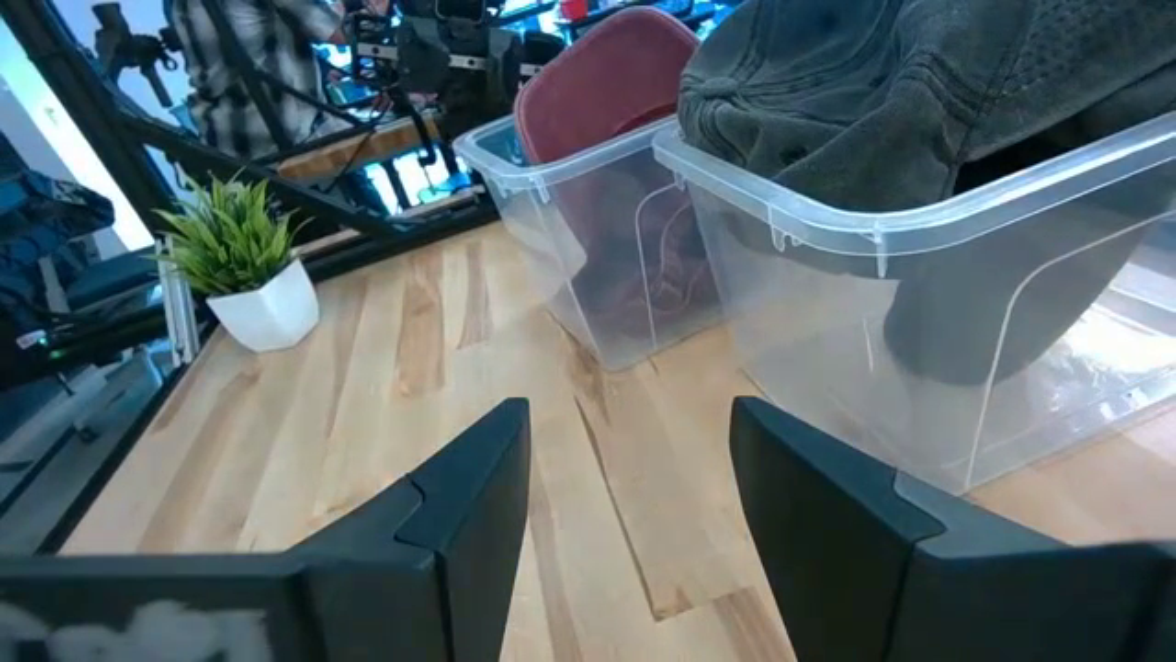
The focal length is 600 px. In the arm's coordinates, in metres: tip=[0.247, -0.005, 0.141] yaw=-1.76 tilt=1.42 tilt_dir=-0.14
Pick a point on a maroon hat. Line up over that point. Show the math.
Maroon hat: at (607, 68)
Going straight down, the gripper lands: below the picture
Error right in the picture ≈ 0.012 m
Error up in the picture ≈ 0.410 m
Picture right, in the arm's axes = (cos(yaw), sin(yaw)) = (cos(-1.76), sin(-1.76)) = (-0.188, -0.982)
Picture up, in the arm's axes = (-sin(yaw), cos(yaw)) = (0.982, -0.188)
Move = error right × picture right + error up × picture up = 0.012 × (-0.188, -0.982) + 0.410 × (0.982, -0.188) = (0.400, -0.089) m
Target = tip + move = (0.247, -0.005) + (0.400, -0.089) = (0.647, -0.094) m
Distance to move = √(0.400² + (-0.089)²) = 0.410 m
Lined up already (within 0.02 m)? 0.410 ≥ 0.02, so no
